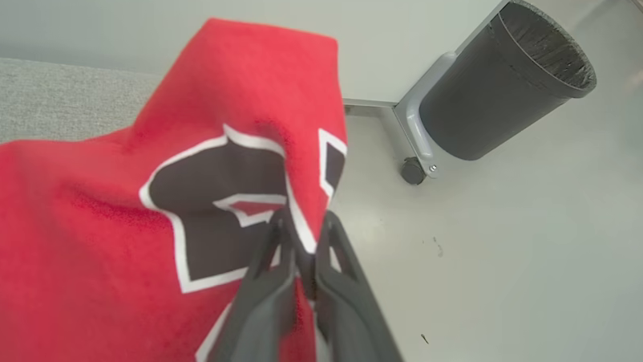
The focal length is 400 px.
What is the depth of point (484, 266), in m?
0.925
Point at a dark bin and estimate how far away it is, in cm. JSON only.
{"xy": [519, 69], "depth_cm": 81.5}
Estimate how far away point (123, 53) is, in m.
0.596
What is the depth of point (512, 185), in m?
1.124
